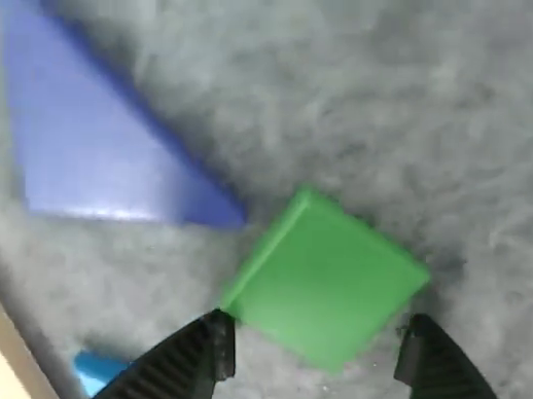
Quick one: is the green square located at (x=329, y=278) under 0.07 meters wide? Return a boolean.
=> true
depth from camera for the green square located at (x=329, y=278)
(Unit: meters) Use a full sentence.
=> The distance between the lens and the green square located at (x=329, y=278) is 0.106 meters.
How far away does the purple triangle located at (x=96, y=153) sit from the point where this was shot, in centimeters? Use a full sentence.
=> The range from the camera to the purple triangle located at (x=96, y=153) is 9.4 centimeters.
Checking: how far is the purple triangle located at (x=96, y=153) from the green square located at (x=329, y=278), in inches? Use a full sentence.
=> The distance separating the purple triangle located at (x=96, y=153) and the green square located at (x=329, y=278) is roughly 2.2 inches.
